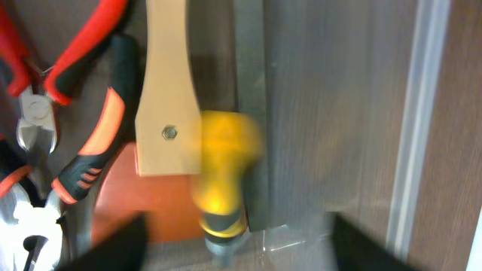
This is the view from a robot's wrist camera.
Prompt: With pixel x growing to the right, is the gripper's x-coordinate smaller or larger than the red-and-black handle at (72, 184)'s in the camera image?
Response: larger

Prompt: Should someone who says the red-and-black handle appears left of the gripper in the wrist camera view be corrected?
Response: no

